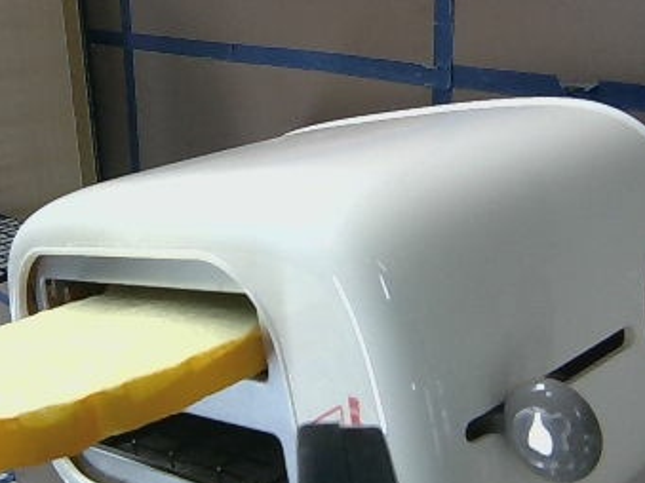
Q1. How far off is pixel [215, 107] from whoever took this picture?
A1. approx. 0.491 m

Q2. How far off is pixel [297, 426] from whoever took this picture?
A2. approx. 0.242 m

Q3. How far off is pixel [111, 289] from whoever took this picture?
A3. approx. 0.320 m

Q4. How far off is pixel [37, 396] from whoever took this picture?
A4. approx. 0.231 m

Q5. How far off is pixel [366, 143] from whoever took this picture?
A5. approx. 0.284 m

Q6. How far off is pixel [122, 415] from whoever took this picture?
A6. approx. 0.229 m

